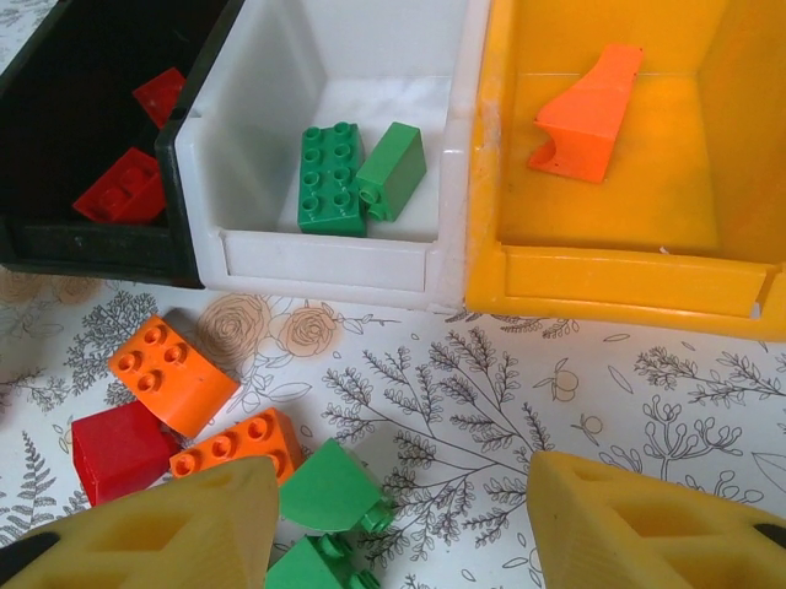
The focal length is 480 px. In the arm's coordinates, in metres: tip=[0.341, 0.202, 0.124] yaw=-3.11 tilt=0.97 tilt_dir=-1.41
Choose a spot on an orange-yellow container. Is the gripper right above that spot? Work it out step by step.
Orange-yellow container: at (676, 242)
Spot straight below the gripper: (451, 520)
Gap right in the picture ≈ 0.113 m
Gap up in the picture ≈ 0.113 m
Picture right, in the arm's axes = (cos(yaw), sin(yaw)) = (cos(-3.11), sin(-3.11)) = (-1.000, -0.032)
Picture up, in the arm's axes = (-sin(yaw), cos(yaw)) = (0.032, -1.000)
Move = gap right × picture right + gap up × picture up = 0.113 × (-1.000, -0.032) + 0.113 × (0.032, -1.000) = (-0.109, -0.117) m
New position = tip + move = (0.341, 0.202) + (-0.109, -0.117) = (0.232, 0.085) m
Length of the move = √((-0.109)² + (-0.117)²) = 0.160 m
Lined up (within 0.02 m)? 0.160 ≥ 0.02, so no
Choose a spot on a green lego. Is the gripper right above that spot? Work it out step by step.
Green lego: at (391, 172)
Spot straight below the gripper: (451, 520)
Gap right in the picture ≈ -0.015 m
Gap up in the picture ≈ 0.149 m
Picture right, in the arm's axes = (cos(yaw), sin(yaw)) = (cos(-3.11), sin(-3.11)) = (-1.000, -0.032)
Picture up, in the arm's axes = (-sin(yaw), cos(yaw)) = (0.032, -1.000)
Move = gap right × picture right + gap up × picture up = -0.015 × (-1.000, -0.032) + 0.149 × (0.032, -1.000) = (0.020, -0.149) m
New position = tip + move = (0.341, 0.202) + (0.020, -0.149) = (0.361, 0.053) m
Length of the move = √(0.020² + (-0.149)²) = 0.150 m
Lined up (within 0.02 m)? 0.150 ≥ 0.02, so no
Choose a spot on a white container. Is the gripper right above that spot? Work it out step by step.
White container: at (301, 64)
Spot straight below the gripper: (451, 520)
Gap right in the picture ≈ -0.067 m
Gap up in the picture ≈ 0.240 m
Picture right, in the arm's axes = (cos(yaw), sin(yaw)) = (cos(-3.11), sin(-3.11)) = (-1.000, -0.032)
Picture up, in the arm's axes = (-sin(yaw), cos(yaw)) = (0.032, -1.000)
Move = gap right × picture right + gap up × picture up = -0.067 × (-1.000, -0.032) + 0.240 × (0.032, -1.000) = (0.075, -0.238) m
New position = tip + move = (0.341, 0.202) + (0.075, -0.238) = (0.416, -0.036) m
Length of the move = √(0.075² + (-0.238)²) = 0.250 m
Lined up (within 0.02 m)? 0.250 ≥ 0.02, so no
